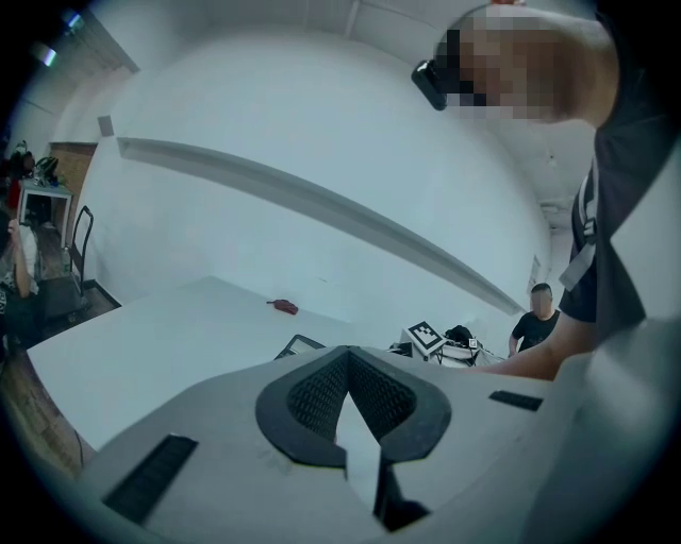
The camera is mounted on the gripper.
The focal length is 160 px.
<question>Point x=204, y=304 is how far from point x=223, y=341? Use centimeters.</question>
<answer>23.6 cm</answer>
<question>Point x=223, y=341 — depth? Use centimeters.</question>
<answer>44.2 cm</answer>
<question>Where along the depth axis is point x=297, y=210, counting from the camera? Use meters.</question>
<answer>0.832 m</answer>
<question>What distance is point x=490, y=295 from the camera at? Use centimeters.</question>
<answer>112.0 cm</answer>
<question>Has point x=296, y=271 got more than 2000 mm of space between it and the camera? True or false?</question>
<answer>False</answer>
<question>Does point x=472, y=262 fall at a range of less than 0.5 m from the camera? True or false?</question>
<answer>False</answer>
